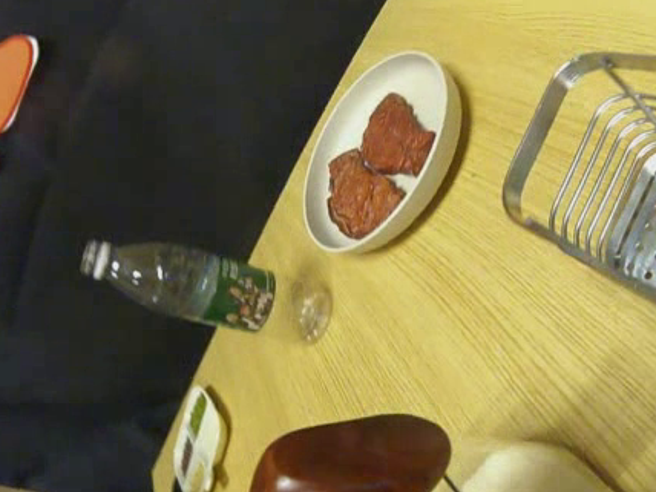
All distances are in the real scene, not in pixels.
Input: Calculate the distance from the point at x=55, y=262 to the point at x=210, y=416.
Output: 13.4 inches
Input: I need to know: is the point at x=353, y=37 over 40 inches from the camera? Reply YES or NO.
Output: NO
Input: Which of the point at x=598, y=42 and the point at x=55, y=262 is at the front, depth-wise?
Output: The point at x=598, y=42
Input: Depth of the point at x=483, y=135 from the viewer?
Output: 13.4 inches
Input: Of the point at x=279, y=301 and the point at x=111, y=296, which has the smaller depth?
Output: The point at x=279, y=301
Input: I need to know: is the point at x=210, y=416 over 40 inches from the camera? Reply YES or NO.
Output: NO
